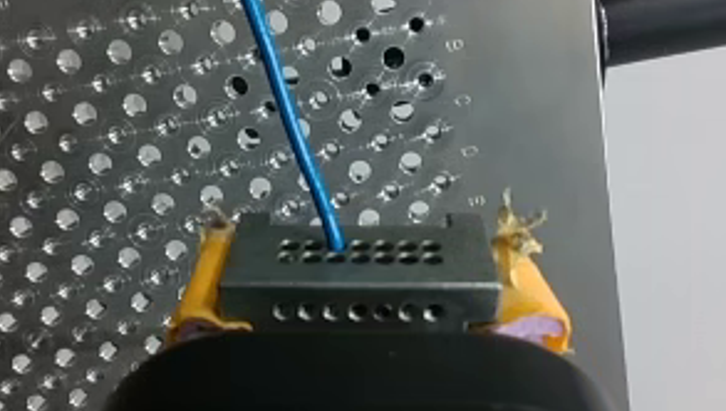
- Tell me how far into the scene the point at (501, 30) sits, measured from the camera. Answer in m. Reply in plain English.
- I'd estimate 0.271 meters.
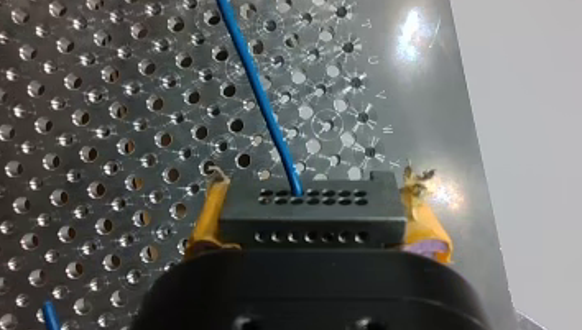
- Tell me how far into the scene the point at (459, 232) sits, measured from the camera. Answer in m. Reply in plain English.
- I'd estimate 0.278 meters.
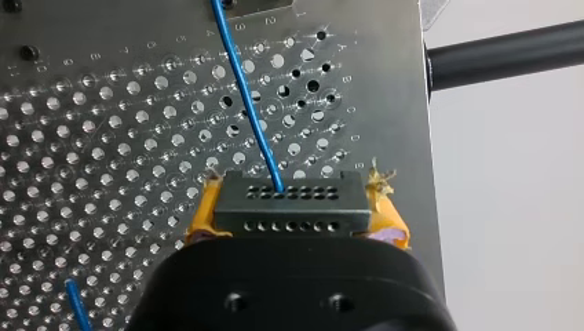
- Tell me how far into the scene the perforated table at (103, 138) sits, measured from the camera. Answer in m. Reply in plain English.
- I'd estimate 0.298 meters.
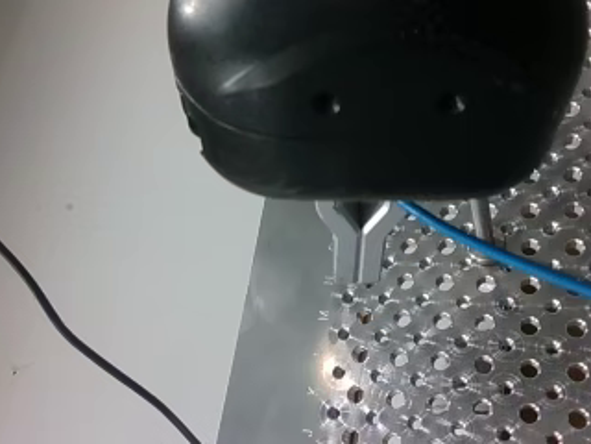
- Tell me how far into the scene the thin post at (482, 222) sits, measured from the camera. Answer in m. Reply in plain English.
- I'd estimate 0.257 meters.
